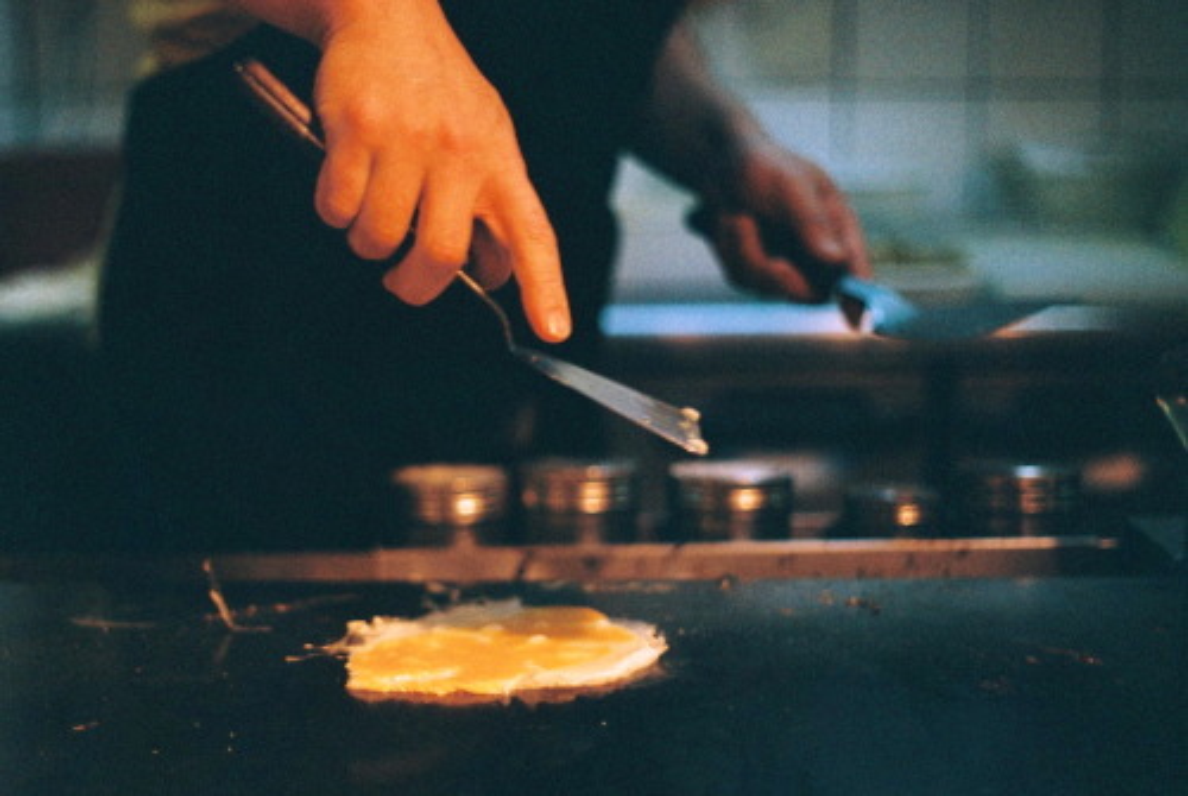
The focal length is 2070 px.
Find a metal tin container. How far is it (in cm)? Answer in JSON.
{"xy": [1020, 497], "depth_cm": 98.7}
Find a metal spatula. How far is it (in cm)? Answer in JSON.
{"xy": [545, 364], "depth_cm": 87.8}
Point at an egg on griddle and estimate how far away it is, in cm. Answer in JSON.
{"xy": [497, 652], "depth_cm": 84.7}
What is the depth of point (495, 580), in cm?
96.0
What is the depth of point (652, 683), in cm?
81.5
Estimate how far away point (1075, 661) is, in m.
0.839
